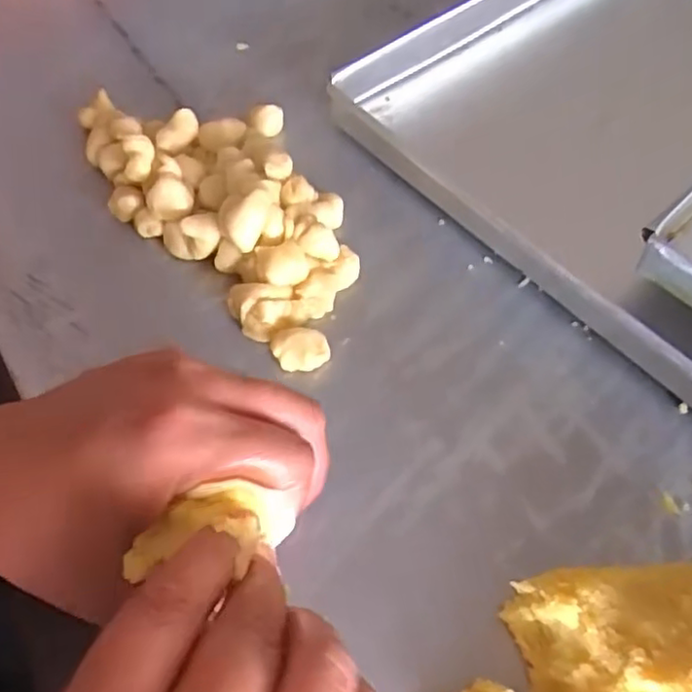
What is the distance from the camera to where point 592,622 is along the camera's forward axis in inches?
9.00

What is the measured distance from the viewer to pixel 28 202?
36.9cm

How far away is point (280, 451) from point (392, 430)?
0.286 feet

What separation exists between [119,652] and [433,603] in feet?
0.470

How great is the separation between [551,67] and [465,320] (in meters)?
0.252

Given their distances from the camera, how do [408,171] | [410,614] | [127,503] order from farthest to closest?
[408,171] > [410,614] > [127,503]

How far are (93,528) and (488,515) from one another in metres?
0.162

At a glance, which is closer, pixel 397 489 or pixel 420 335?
pixel 397 489

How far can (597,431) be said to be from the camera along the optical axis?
0.305 meters

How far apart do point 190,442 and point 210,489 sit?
0.019 meters

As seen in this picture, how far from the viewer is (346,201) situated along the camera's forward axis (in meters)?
0.369

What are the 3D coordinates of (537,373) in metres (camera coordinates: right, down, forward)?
(0.095, 0.013, 0.320)

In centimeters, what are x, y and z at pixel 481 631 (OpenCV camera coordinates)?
(5.4, 11.4, 25.8)

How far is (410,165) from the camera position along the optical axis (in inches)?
14.15

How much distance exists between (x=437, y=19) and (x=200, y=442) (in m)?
0.329

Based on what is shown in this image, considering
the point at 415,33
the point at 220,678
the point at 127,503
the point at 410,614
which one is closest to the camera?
the point at 220,678

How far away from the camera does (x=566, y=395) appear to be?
1.035 ft

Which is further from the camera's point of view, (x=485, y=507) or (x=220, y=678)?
(x=485, y=507)

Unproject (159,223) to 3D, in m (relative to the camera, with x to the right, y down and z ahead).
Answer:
(-0.099, -0.065, 0.341)

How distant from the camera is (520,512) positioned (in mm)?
284

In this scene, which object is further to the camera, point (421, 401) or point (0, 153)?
point (0, 153)

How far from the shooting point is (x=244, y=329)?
32.2 centimetres

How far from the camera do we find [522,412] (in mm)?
311
